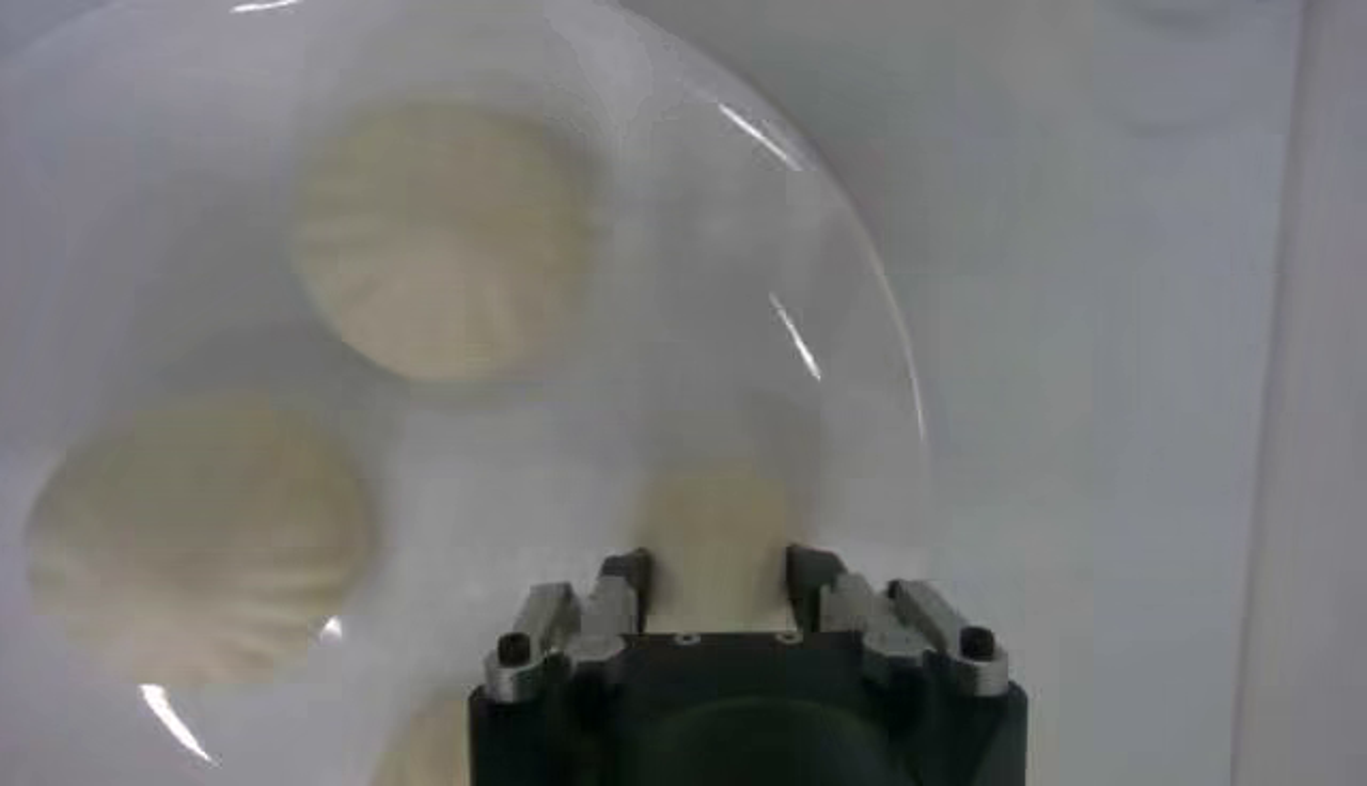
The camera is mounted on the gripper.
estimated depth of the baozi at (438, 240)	214 mm
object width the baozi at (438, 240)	87 mm
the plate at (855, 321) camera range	241 mm
